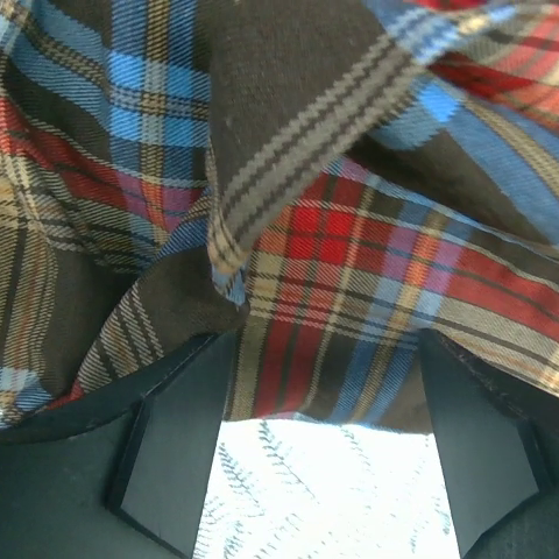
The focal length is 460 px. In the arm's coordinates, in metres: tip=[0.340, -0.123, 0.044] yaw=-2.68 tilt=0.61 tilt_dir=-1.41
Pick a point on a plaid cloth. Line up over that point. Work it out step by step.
Plaid cloth: pixel (536, 227)
Going straight down, the gripper lands at: (324, 339)
Offset right in the image ≈ 0.046 m
Offset up in the image ≈ 0.041 m
Image right, in the arm's axes = (cos(yaw), sin(yaw)) = (cos(-2.68), sin(-2.68)) = (-0.895, -0.445)
Image up, in the arm's axes = (-sin(yaw), cos(yaw)) = (0.445, -0.895)
Move = offset right × image right + offset up × image up = 0.046 × (-0.895, -0.445) + 0.041 × (0.445, -0.895) = (-0.023, -0.057) m
Goal = tip + move = (0.340, -0.123) + (-0.023, -0.057) = (0.317, -0.180) m
Distance to move = √((-0.023)² + (-0.057)²) = 0.061 m
Lined up before moving (within 0.02 m)? 0.061 ≥ 0.02, so no
